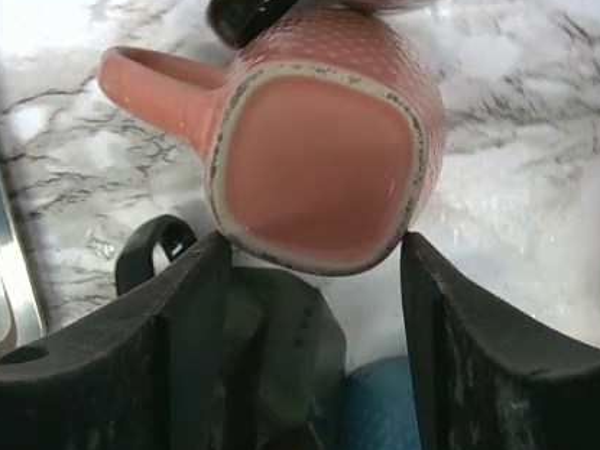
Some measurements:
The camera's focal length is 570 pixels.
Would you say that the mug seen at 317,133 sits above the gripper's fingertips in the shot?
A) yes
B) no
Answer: A
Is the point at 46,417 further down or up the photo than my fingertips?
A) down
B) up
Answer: A
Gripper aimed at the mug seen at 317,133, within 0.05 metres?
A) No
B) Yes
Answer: B
